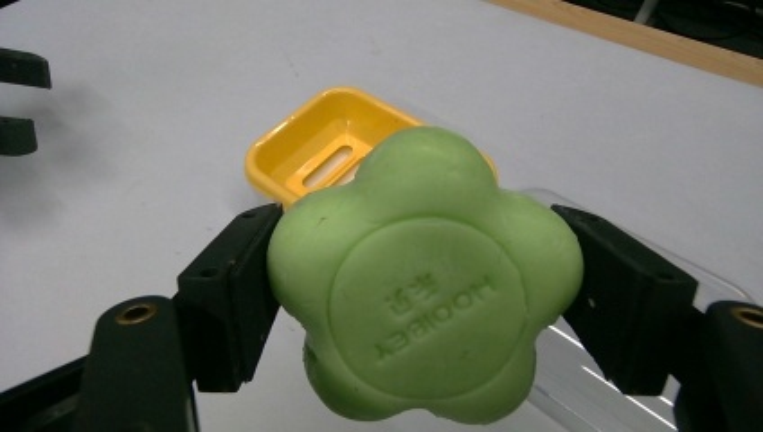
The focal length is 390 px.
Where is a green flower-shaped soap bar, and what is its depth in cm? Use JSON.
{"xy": [425, 265], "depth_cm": 6.7}
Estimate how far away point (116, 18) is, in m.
0.38
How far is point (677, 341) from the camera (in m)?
0.07
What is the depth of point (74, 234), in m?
0.24
